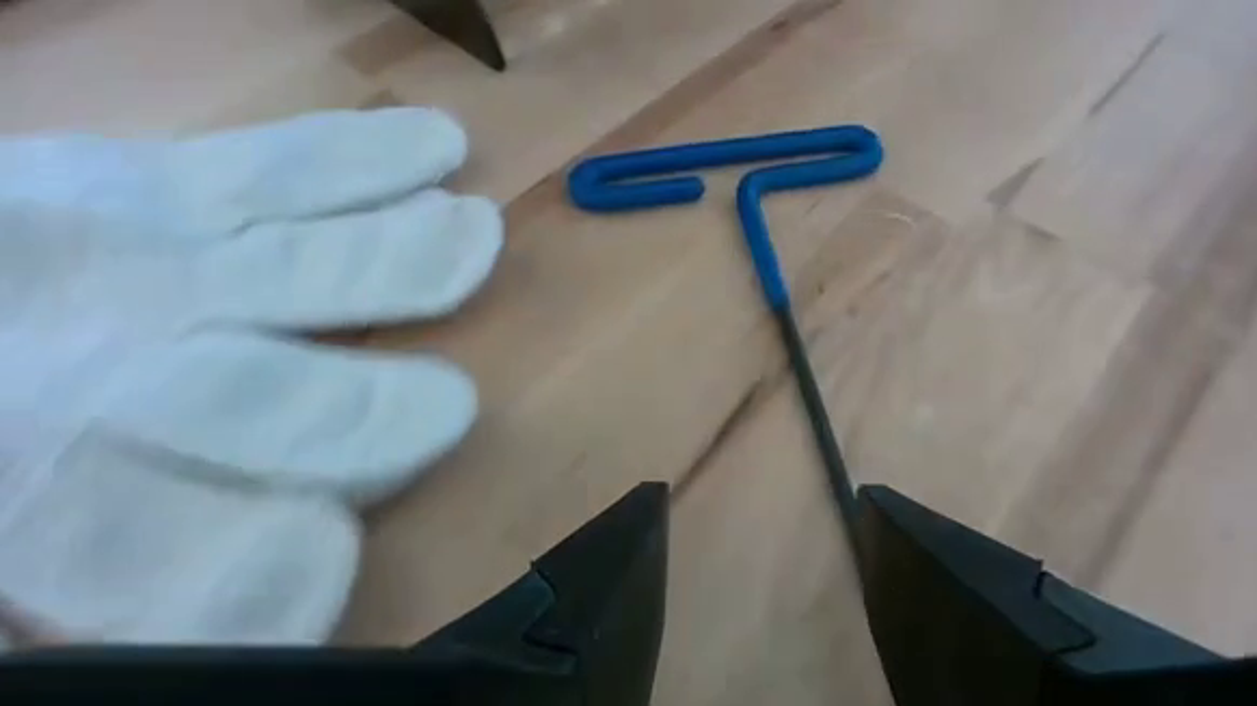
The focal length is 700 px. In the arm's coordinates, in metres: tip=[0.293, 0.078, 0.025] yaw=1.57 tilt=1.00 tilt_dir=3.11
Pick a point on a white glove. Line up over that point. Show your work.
White glove: pixel (230, 389)
Spot straight below the gripper: (751, 565)
Gap right in the picture: about -0.097 m
Gap up in the picture: about 0.029 m
Picture right, in the arm's axes = (cos(yaw), sin(yaw)) = (cos(1.57), sin(1.57)) = (0.001, 1.000)
Picture up, in the arm's axes = (-sin(yaw), cos(yaw)) = (-1.000, 0.001)
Move = gap right * picture right + gap up * picture up = -0.097 * (0.001, 1.000) + 0.029 * (-1.000, 0.001) = (-0.029, -0.097) m
New position = tip + move = (0.293, 0.078) + (-0.029, -0.097) = (0.264, -0.019) m
Distance to move = sqrt((-0.029)^2 + (-0.097)^2) = 0.101 m
Lined up already (within 0.02 m)? 0.101 >= 0.02, so no
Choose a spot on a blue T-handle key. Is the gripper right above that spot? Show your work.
Blue T-handle key: pixel (746, 184)
Spot straight below the gripper: (751, 565)
Gap right in the picture: about 0.002 m
Gap up in the picture: about 0.093 m
Picture right, in the arm's axes = (cos(yaw), sin(yaw)) = (cos(1.57), sin(1.57)) = (0.001, 1.000)
Picture up, in the arm's axes = (-sin(yaw), cos(yaw)) = (-1.000, 0.001)
Move = gap right * picture right + gap up * picture up = 0.002 * (0.001, 1.000) + 0.093 * (-1.000, 0.001) = (-0.093, 0.002) m
New position = tip + move = (0.293, 0.078) + (-0.093, 0.002) = (0.200, 0.080) m
Distance to move = sqrt((-0.093)^2 + 0.002^2) = 0.093 m
Lined up (within 0.02 m)? 0.093 >= 0.02, so no
